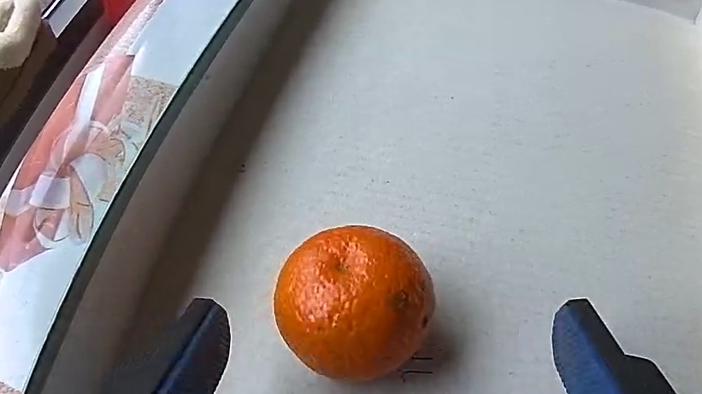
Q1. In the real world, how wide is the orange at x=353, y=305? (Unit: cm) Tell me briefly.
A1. Best guess: 3.8 centimeters.

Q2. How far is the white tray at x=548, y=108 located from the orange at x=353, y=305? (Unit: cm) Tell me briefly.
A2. Best guess: 12.2 centimeters.

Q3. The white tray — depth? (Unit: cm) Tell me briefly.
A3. 19.9 centimeters, roughly.

